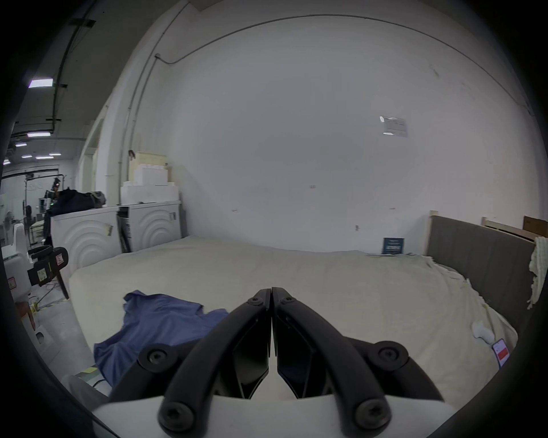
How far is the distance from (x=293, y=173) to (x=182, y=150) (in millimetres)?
1269

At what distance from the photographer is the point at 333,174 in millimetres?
1079

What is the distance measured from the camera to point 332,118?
101.7cm

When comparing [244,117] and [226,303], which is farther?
[244,117]

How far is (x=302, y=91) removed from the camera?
1.043 m

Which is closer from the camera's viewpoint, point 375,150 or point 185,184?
point 375,150

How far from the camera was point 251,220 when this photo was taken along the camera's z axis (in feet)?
4.342

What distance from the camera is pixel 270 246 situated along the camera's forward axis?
1.293 metres

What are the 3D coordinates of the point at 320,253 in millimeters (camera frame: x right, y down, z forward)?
(322, 234, 1085)

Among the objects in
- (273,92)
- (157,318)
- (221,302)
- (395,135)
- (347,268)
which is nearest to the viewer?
(157,318)

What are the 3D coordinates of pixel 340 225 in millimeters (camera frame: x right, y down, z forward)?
(477, 47, 1110)

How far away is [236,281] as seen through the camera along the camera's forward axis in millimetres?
671

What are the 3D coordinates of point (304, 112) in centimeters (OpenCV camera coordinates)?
(23.7, -82.8, 107.0)

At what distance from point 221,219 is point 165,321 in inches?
43.55

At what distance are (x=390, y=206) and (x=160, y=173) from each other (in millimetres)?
1927

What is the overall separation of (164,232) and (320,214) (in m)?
1.343

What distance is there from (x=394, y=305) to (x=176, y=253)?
1.208m

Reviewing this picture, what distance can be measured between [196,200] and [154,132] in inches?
55.41

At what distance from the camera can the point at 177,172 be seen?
1551 mm

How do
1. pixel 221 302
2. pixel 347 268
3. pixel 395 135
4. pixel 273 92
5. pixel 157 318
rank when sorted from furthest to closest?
1. pixel 273 92
2. pixel 395 135
3. pixel 347 268
4. pixel 221 302
5. pixel 157 318

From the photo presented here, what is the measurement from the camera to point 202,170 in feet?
4.683

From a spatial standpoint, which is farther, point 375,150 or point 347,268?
point 375,150

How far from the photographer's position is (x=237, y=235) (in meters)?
1.383
